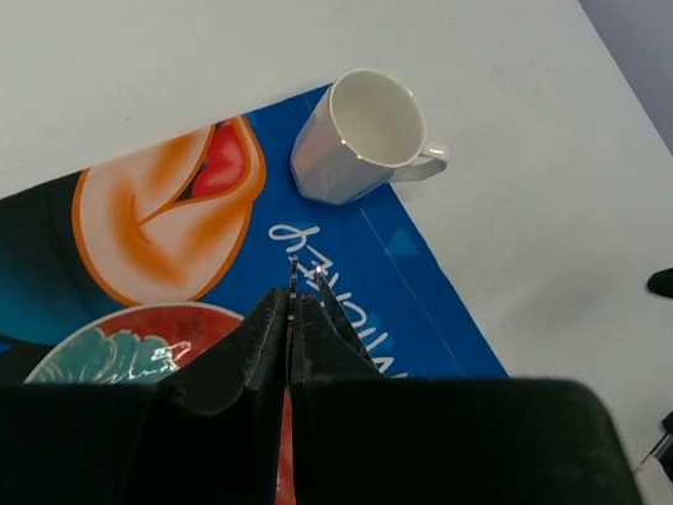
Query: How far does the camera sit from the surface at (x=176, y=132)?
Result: ~16.0 in
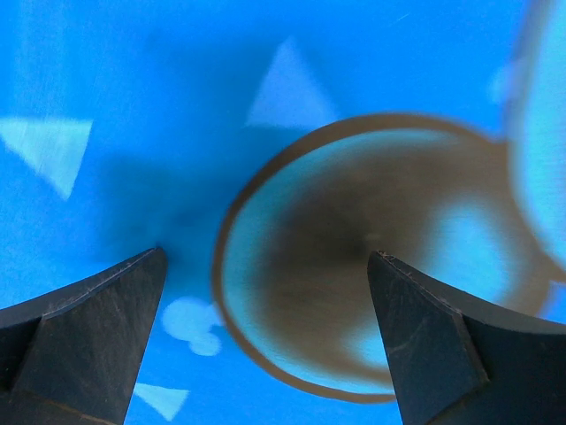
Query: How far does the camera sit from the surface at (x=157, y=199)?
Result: ~5.5 in
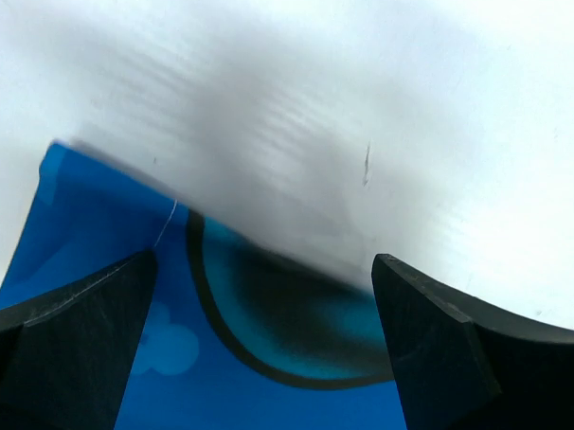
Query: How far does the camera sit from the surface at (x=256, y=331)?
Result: ~6.4 in
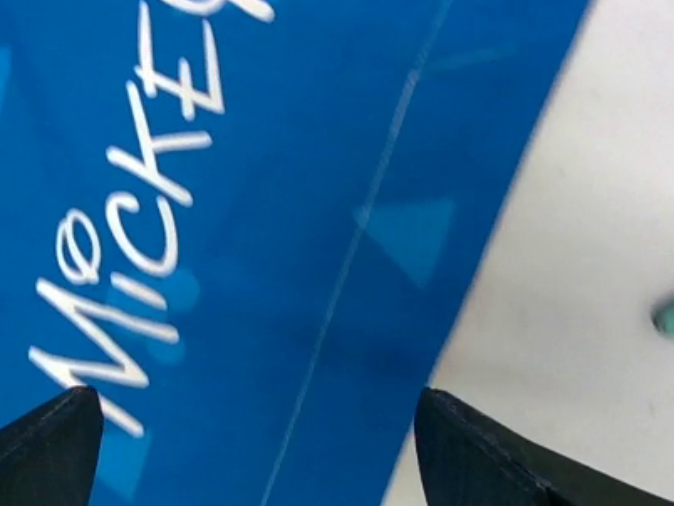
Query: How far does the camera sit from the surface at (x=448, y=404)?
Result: ~5.1 in
